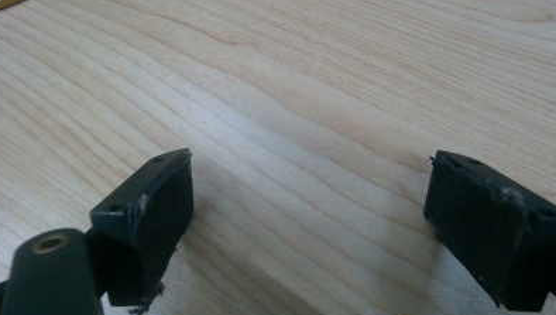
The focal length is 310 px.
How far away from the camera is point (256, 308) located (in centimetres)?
9.9

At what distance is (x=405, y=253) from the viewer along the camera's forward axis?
0.343 ft

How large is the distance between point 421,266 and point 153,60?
142 mm

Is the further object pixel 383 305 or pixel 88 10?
pixel 88 10

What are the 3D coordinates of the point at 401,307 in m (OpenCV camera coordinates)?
(0.039, 0.048, 0.098)

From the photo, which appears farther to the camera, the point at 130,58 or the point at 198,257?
the point at 130,58

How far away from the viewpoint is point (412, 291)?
0.099 meters

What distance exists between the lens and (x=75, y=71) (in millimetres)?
143

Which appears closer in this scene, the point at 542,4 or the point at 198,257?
the point at 198,257

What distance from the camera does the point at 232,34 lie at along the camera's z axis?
0.151m

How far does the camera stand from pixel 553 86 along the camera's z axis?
133mm

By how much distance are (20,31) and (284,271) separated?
6.86 inches

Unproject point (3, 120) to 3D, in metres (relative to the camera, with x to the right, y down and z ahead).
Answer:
(-0.118, -0.016, 0.131)

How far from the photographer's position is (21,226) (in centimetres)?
11.1

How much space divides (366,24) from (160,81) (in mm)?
103

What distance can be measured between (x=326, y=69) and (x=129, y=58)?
3.69 inches

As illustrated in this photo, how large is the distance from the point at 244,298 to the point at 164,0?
5.99 inches

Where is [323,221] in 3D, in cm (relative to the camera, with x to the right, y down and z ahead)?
(1.7, 2.3, 11.1)

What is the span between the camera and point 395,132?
0.125 metres

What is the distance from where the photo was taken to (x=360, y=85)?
0.445ft

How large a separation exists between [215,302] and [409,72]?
0.124 m
